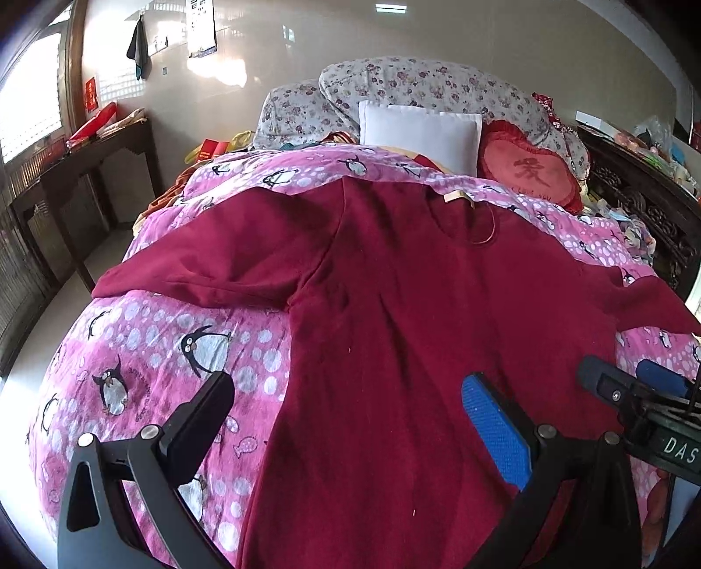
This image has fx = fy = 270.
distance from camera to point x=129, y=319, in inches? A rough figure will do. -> 8 inches
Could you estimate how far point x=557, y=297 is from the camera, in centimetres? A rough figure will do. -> 24 centimetres
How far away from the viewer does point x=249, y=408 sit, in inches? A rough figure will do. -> 8 inches
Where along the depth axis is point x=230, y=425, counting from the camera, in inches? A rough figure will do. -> 7 inches
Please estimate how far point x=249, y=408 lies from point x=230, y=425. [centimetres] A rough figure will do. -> 2 centimetres
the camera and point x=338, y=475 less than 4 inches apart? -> No
